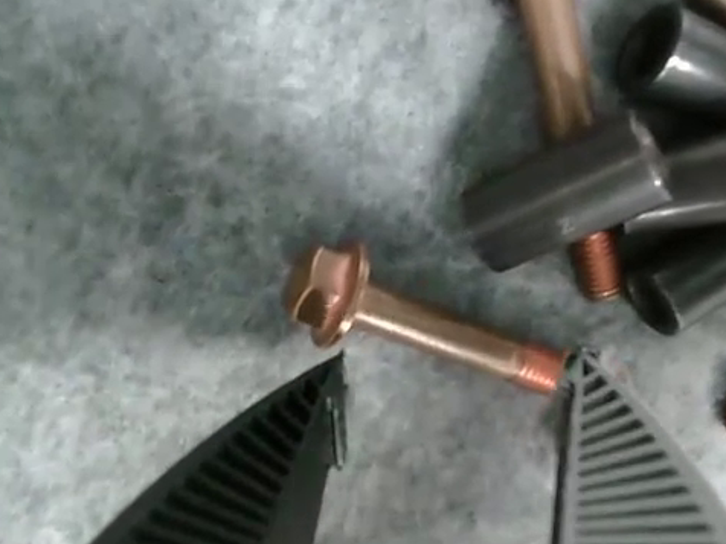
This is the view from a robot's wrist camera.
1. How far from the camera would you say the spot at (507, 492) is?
6.0 in
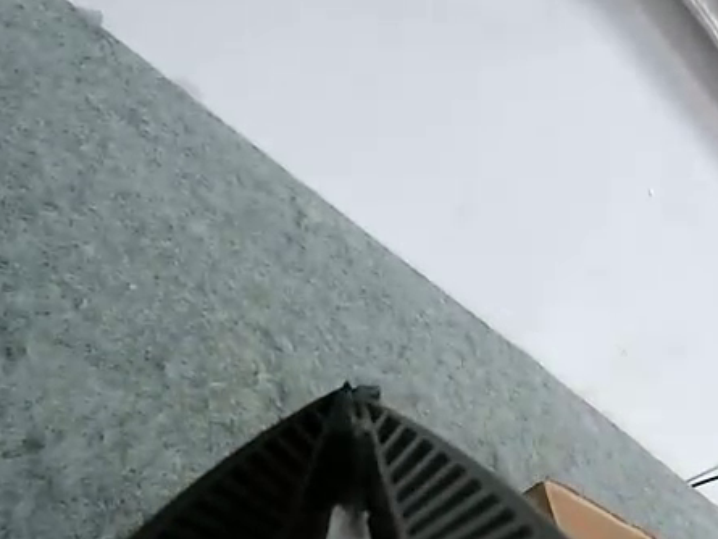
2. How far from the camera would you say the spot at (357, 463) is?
4.8 in
